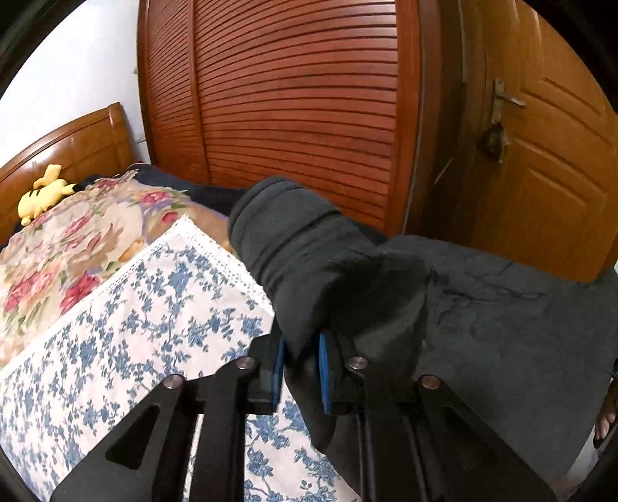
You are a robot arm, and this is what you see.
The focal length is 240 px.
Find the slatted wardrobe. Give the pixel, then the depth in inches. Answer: x=290, y=108, 17 in
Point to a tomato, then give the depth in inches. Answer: This photo doesn't show any tomato.
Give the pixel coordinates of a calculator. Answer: I don't see a calculator.
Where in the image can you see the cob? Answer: I can't spot any cob.
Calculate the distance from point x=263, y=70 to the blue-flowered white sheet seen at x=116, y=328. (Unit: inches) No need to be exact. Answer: Roughly 24 in.
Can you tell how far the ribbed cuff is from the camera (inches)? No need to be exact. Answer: It's about 5 in away.
